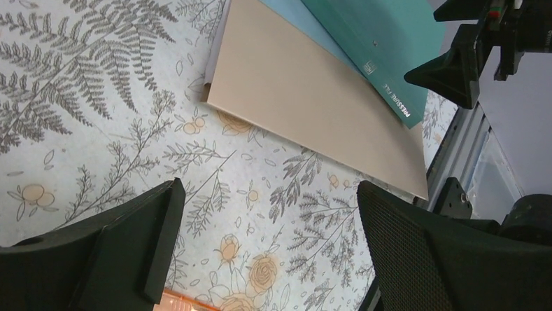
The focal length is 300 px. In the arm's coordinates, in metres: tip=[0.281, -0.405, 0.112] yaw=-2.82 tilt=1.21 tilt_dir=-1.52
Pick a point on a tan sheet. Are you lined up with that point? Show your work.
Tan sheet: pixel (282, 86)
Where the gripper would land, going straight down: (193, 197)
Gap right in the image ≈ 0.073 m
Gap up in the image ≈ 0.104 m
Image right, in the arm's axes = (cos(yaw), sin(yaw)) = (cos(-2.82), sin(-2.82)) = (-0.949, -0.316)
Image up, in the arm's axes = (-sin(yaw), cos(yaw)) = (0.316, -0.949)
Move = gap right × image right + gap up × image up = 0.073 × (-0.949, -0.316) + 0.104 × (0.316, -0.949) = (-0.036, -0.122) m
New position = tip + move = (0.281, -0.405) + (-0.036, -0.122) = (0.245, -0.527) m
Distance to move = √((-0.036)² + (-0.122)²) = 0.127 m
Lined up (within 0.02 m)? 0.127 ≥ 0.02, so no
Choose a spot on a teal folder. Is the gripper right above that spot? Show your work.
Teal folder: pixel (371, 9)
Where the gripper would land, going straight down: (193, 197)
Gap right in the image ≈ 0.200 m
Gap up in the image ≈ 0.239 m
Image right, in the arm's axes = (cos(yaw), sin(yaw)) = (cos(-2.82), sin(-2.82)) = (-0.949, -0.316)
Image up, in the arm's axes = (-sin(yaw), cos(yaw)) = (0.316, -0.949)
Move = gap right × image right + gap up × image up = 0.200 × (-0.949, -0.316) + 0.239 × (0.316, -0.949) = (-0.114, -0.290) m
New position = tip + move = (0.281, -0.405) + (-0.114, -0.290) = (0.167, -0.695) m
Distance to move = √((-0.114)² + (-0.290)²) = 0.312 m
Lined up (within 0.02 m)? 0.312 ≥ 0.02, so no
